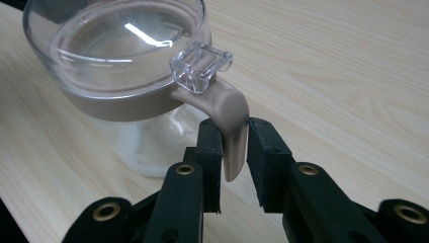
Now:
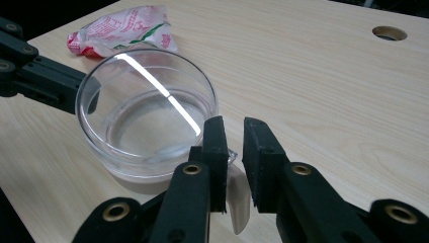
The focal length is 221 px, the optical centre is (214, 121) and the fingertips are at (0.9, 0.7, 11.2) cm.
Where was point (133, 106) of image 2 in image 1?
[100, 19]
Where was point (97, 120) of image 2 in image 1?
[49, 29]
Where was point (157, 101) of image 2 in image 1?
[131, 17]
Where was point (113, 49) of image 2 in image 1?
out of view
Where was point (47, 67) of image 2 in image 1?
out of view
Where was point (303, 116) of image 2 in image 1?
[309, 68]
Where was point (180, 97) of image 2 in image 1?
[161, 11]
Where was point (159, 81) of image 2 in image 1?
out of view
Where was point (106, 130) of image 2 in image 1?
[60, 40]
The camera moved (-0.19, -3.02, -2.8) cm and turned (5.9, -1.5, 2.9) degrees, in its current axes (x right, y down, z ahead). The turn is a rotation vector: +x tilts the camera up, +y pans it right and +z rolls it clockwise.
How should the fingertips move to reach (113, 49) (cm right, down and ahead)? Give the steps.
Match in image 1: out of view, so can't triangulate
Depth ≈ 28.9 cm
Right of the camera = (x − centre x) × depth / focal length = (113 − 214) × 28.9 / 221 = -13.2 cm
Down from the camera = (y − centre y) × depth / focal length = (49 − 121) × 28.9 / 221 = -9.4 cm
From the fingertips = (right, down, depth) − fingertips = (-13.2, -9.4, 28.9) − (0.9, 0.7, 11.2) = (-14.1, -10.1, 17.7) cm
If I closed now, would that point be between the fingertips? no
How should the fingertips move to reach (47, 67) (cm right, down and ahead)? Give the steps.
Match in image 1: out of view, so can't triangulate
Depth ≈ 13.1 cm
Right of the camera = (x − centre x) × depth / focal length = (47 − 214) × 13.1 / 221 = -9.9 cm
Down from the camera = (y − centre y) × depth / focal length = (67 − 121) × 13.1 / 221 = -3.2 cm
From the fingertips = (right, down, depth) − fingertips = (-9.9, -3.2, 13.1) − (0.9, 0.7, 11.2) = (-10.8, -3.9, 1.9) cm
If I closed now, would that point be between the fingertips? no
